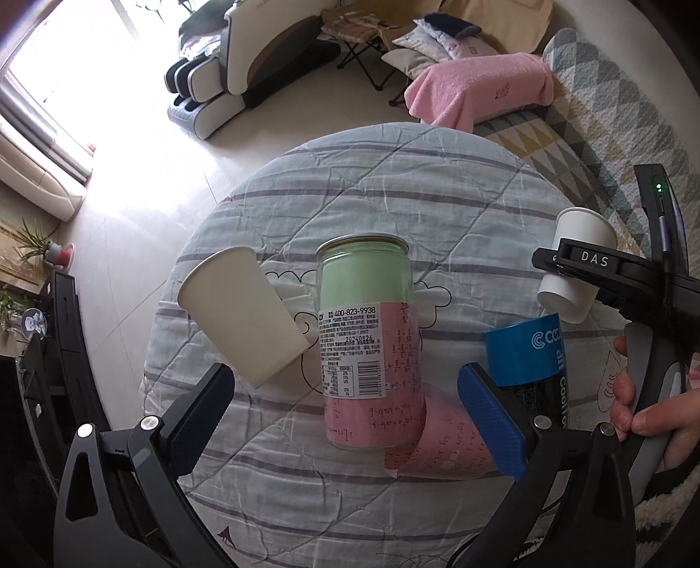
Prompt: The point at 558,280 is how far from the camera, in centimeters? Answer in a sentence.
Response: From the lens, the point at 558,280 is about 16.3 cm away.

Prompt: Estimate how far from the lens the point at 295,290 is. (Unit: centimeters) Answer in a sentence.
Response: Seen from the camera, the point at 295,290 lies at a depth of 22.2 cm.

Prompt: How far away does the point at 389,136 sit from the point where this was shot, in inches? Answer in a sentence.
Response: The estimated depth of the point at 389,136 from the camera is 10.0 in.

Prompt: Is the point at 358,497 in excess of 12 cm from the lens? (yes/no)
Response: Yes

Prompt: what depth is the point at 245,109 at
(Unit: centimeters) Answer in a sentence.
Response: From the viewpoint of this photo, the point at 245,109 is 125.4 cm away.

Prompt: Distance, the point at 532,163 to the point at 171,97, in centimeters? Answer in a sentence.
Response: The point at 171,97 lies at a distance from the point at 532,163 of about 224.7 cm.

